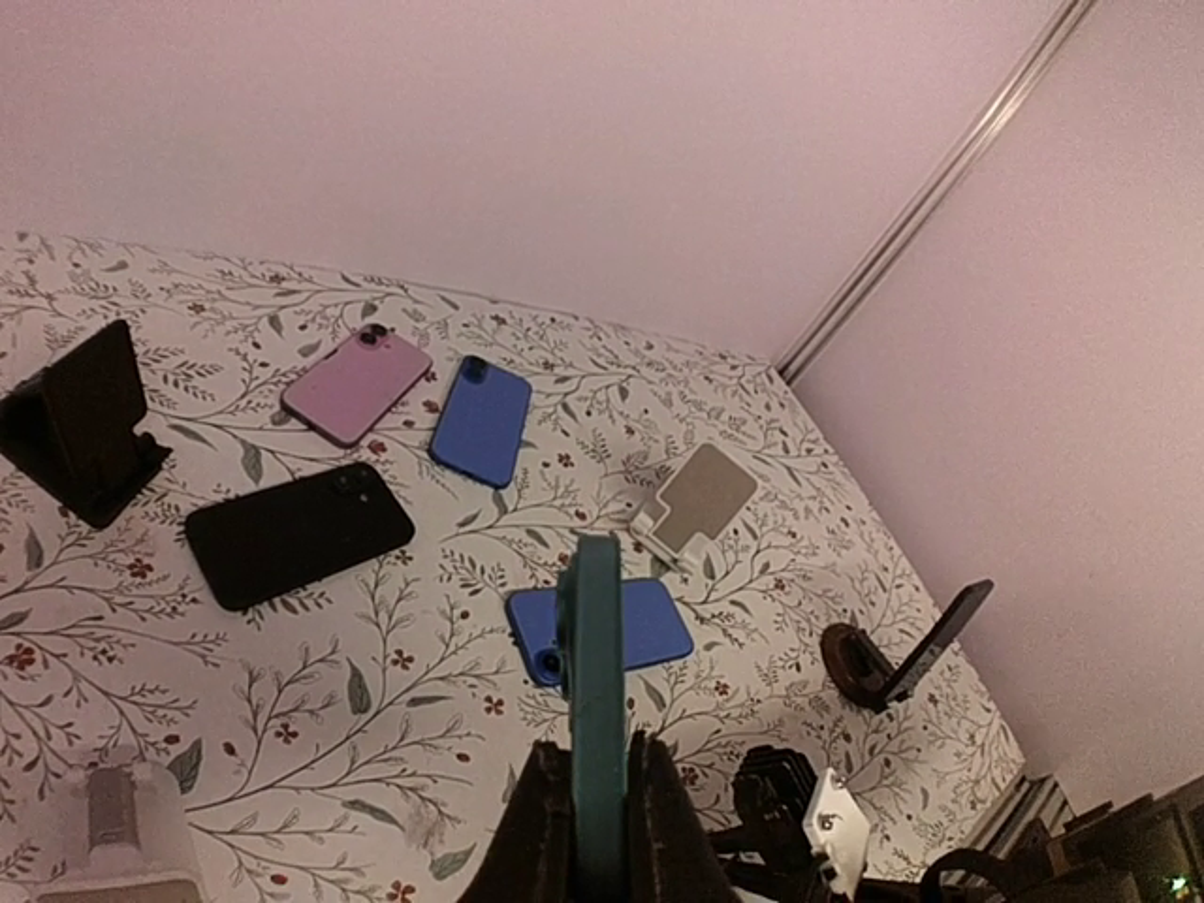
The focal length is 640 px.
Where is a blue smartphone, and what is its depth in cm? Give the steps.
Position in the image: (478, 431)
Edges: (445, 406), (522, 436)
Size in pixels = √((522 − 445)² + (436 − 406)²) = 83 px
Actual size ≈ 7.1 cm
Depth = focal length × actual size ÷ size in pixels = 640 × 7.1 ÷ 83 = 54.7 cm
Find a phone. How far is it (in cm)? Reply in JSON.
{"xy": [260, 544], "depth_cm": 35.1}
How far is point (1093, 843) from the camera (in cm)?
18.1
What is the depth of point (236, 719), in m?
0.279
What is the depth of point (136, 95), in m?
0.370
